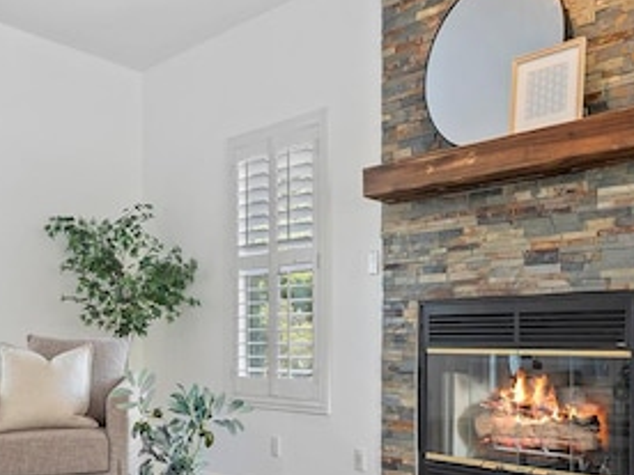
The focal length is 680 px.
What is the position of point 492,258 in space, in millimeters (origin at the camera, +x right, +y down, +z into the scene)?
(756, 88, 2857)

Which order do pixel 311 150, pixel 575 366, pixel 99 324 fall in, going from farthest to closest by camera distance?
1. pixel 99 324
2. pixel 311 150
3. pixel 575 366

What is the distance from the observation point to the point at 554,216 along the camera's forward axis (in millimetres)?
2656

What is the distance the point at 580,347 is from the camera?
2.50 meters

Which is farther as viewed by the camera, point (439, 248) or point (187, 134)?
point (187, 134)

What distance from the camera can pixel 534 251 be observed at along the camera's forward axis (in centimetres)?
271

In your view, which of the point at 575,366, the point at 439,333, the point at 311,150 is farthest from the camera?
the point at 311,150

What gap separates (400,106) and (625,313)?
1509mm

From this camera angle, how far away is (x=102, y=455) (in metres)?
3.17

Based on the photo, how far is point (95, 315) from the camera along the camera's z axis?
4636 millimetres

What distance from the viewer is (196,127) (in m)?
4.74

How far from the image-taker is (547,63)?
2723 millimetres

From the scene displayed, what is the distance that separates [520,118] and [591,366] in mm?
1032

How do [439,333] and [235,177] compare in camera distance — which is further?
[235,177]

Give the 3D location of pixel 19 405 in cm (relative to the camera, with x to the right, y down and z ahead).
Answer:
(-131, 78, 331)

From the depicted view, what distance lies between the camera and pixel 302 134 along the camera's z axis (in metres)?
3.94

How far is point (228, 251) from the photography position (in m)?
4.36

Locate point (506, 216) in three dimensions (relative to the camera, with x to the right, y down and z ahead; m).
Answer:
(0.80, -0.09, 2.83)

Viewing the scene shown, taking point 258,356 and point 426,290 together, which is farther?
point 258,356

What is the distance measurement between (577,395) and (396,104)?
164 centimetres

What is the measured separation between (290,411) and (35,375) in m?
1.22

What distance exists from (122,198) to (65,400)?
1973mm

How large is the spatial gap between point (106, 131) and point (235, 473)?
2467 mm
